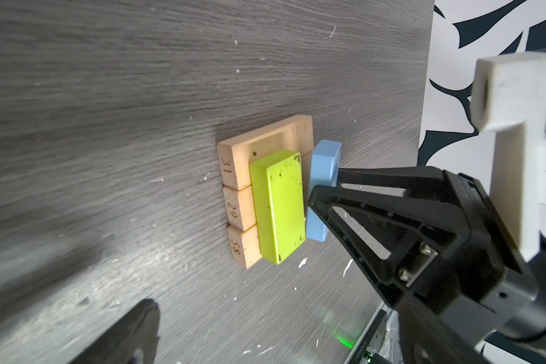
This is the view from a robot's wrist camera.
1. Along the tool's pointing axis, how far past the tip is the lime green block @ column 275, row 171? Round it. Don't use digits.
Six centimetres
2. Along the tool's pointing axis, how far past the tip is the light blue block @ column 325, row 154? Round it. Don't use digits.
Eight centimetres
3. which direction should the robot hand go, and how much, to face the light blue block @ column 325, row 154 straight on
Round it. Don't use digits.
Right: three centimetres and up: three centimetres
